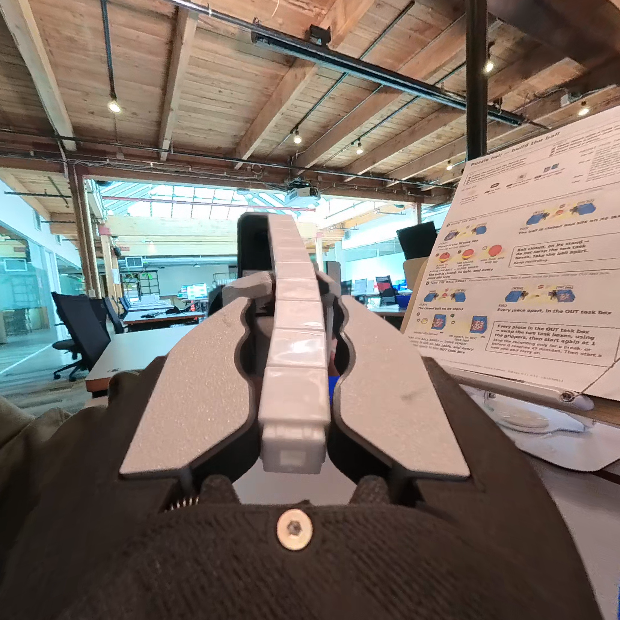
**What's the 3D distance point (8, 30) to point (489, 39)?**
Best guess: 4.74 m.

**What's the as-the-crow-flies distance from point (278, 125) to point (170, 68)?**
That's roughly 1.77 m.

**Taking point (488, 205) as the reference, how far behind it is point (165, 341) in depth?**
Just about 0.76 m.

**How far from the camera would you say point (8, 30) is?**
It's 2.68 m away.

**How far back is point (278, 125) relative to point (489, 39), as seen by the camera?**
Close to 1.22 m.

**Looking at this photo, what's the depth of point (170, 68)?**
Looks like 3.24 m.

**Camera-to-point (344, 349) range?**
Roughly 0.10 m from the viewpoint.

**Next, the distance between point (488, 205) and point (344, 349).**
I get 0.57 m.

